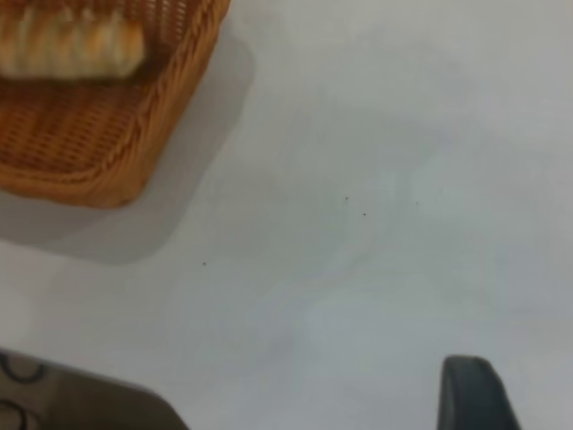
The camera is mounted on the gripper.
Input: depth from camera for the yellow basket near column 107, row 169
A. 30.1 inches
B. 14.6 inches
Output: B
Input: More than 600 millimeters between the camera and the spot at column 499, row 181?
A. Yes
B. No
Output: B
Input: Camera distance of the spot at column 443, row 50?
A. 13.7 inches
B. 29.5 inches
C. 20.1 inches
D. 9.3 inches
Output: C
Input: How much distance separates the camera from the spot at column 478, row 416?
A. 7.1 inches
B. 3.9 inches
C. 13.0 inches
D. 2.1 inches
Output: B
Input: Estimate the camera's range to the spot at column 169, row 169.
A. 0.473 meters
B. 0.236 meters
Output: A
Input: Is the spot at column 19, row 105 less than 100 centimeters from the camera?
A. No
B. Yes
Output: B
